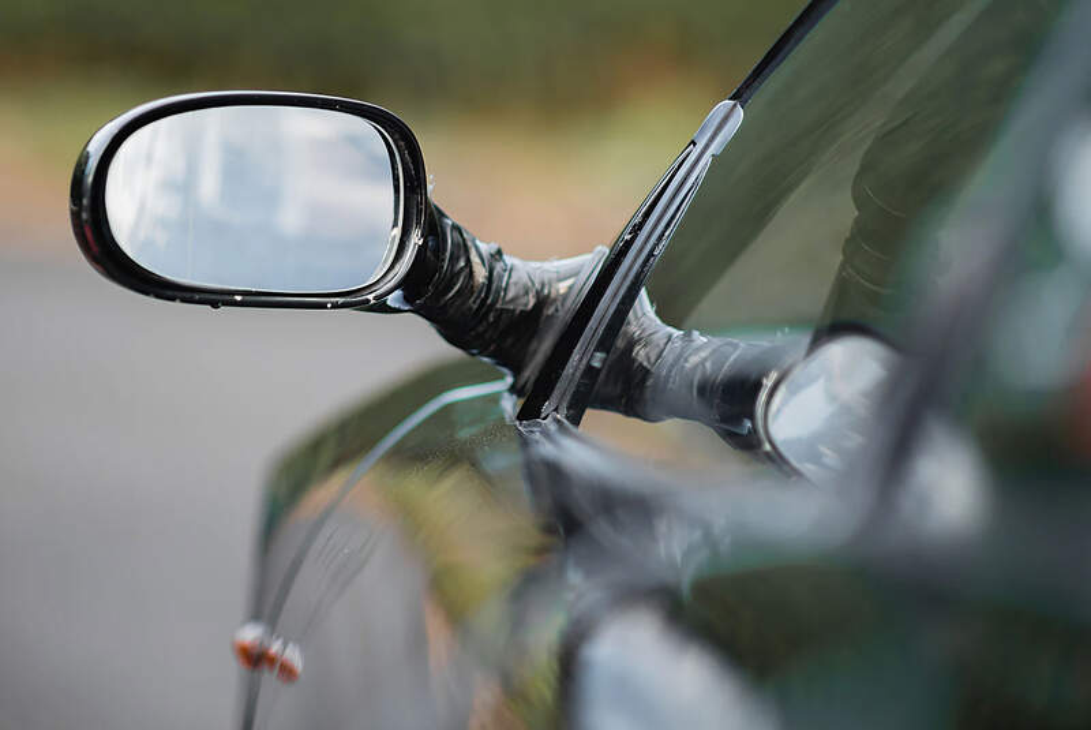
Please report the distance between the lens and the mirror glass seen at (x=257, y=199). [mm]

937 mm.

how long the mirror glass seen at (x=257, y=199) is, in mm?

158 mm.

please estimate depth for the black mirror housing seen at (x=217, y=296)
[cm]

90.5 cm.

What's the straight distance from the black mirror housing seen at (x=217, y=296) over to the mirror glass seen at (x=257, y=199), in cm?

6.5 cm.

